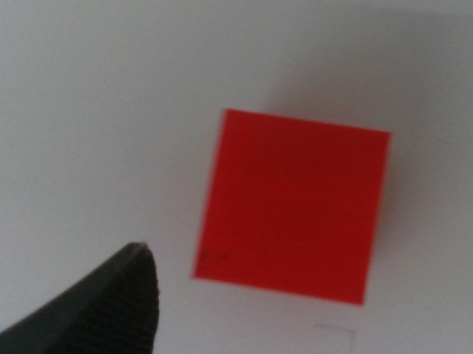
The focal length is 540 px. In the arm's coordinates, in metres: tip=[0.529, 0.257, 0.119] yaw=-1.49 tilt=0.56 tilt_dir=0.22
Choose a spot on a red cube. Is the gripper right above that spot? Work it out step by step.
Red cube: at (292, 212)
Where the gripper would land: (322, 279)
Offset right in the picture ≈ -0.008 m
Offset up in the picture ≈ 0.020 m
Picture right, in the arm's axes = (cos(yaw), sin(yaw)) = (cos(-1.49), sin(-1.49)) = (0.081, -0.997)
Picture up, in the arm's axes = (-sin(yaw), cos(yaw)) = (0.997, 0.081)
Move = offset right * picture right + offset up * picture up = -0.008 * (0.081, -0.997) + 0.020 * (0.997, 0.081) = (0.019, 0.010) m
New position = tip + move = (0.529, 0.257) + (0.019, 0.010) = (0.548, 0.267) m
Distance to move = sqrt(0.019^2 + 0.010^2) = 0.021 m
Lined up (within 0.02 m)? 0.021 >= 0.02, so no
